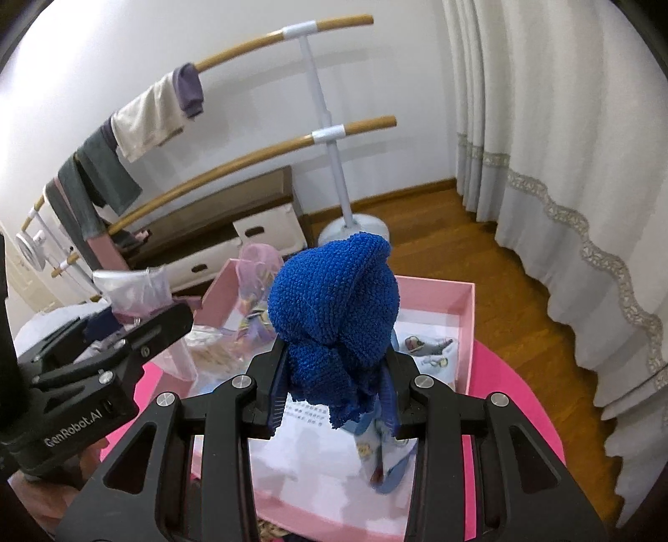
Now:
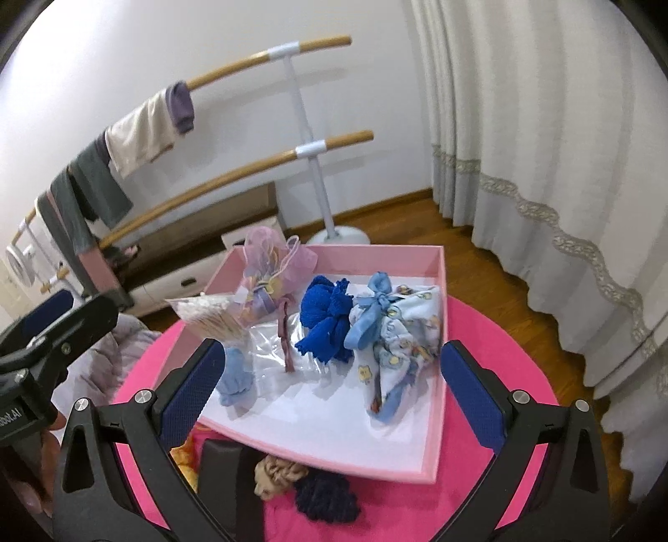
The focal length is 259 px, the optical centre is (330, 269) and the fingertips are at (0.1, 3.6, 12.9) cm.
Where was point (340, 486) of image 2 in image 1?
out of view
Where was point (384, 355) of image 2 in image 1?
[387, 432]
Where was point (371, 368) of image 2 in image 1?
[372, 444]
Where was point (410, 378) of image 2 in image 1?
[417, 452]
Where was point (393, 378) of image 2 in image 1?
[397, 456]
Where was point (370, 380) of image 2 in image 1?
[371, 456]
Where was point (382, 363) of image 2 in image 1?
[384, 438]
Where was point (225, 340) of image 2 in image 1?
[214, 373]
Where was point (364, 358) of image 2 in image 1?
[363, 436]
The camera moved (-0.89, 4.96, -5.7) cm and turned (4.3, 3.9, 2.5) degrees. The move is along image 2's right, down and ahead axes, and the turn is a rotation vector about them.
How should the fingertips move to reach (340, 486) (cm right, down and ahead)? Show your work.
In image 1: out of view, so can't triangulate
Depth ~ 13.9 cm
Right of the camera ~ 0.8 cm
Down from the camera ~ 15.9 cm
From the fingertips = (right, down, depth) - fingertips = (0.8, 15.9, 13.9) - (0.1, 3.6, 12.9) = (0.7, 12.3, 1.0) cm
Between the fingers? no
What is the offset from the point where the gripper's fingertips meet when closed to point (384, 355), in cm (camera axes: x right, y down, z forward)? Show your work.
In image 1: (387, 432)
Lens distortion: too large to triangulate
Depth ~ 19.8 cm
Right of the camera ~ 4.4 cm
Down from the camera ~ 6.9 cm
From the fingertips = (right, down, depth) - fingertips = (4.4, 6.9, 19.8) - (0.1, 3.6, 12.9) = (4.3, 3.3, 6.9) cm
Between the fingers? no
